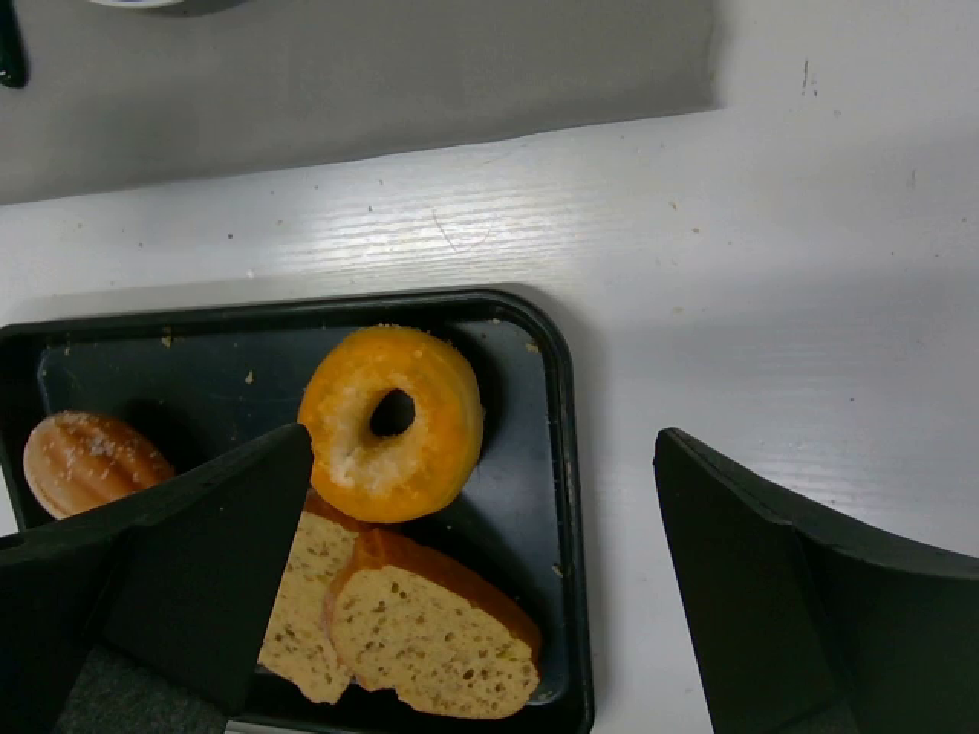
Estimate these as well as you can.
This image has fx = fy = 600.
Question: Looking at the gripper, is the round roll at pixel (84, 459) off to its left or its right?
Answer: Left.

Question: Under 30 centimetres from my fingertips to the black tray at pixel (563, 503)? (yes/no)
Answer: Yes.

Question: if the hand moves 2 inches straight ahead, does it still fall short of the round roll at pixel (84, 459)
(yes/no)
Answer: Yes.

